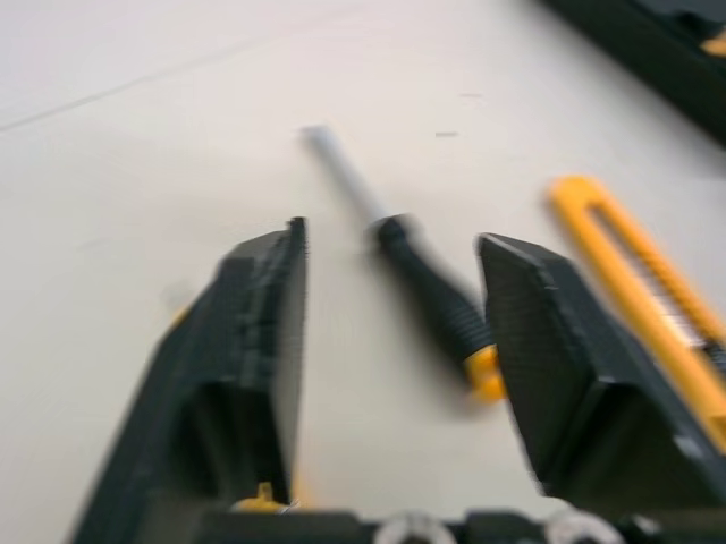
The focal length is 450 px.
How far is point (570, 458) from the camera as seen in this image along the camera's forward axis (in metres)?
0.066

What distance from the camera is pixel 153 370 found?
0.064 meters

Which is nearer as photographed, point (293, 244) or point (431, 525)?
point (431, 525)

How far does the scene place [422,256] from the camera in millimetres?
196

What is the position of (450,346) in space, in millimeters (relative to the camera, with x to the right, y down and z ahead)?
(32, 27, 164)

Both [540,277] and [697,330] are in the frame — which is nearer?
[540,277]

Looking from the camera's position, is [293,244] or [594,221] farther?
[594,221]

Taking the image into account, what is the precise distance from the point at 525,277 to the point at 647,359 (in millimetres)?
21

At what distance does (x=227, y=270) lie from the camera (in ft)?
0.233

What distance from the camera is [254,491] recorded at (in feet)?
0.230

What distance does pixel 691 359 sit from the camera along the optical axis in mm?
175

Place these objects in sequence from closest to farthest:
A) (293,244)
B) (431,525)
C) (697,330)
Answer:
(431,525), (293,244), (697,330)

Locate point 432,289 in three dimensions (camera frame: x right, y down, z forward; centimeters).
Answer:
(2.8, 0.7, 18.2)

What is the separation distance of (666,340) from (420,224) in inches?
4.51

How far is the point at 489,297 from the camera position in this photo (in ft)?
0.313

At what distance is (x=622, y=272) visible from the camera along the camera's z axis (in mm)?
196

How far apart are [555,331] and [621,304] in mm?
154

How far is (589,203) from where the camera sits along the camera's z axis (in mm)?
218

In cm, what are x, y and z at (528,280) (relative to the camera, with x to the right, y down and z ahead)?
(2.7, 0.1, 7.2)

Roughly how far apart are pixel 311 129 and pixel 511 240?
0.193 metres

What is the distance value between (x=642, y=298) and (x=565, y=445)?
0.154 m

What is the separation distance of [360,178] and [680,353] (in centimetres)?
16.3

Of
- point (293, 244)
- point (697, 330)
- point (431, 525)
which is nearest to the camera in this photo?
point (431, 525)
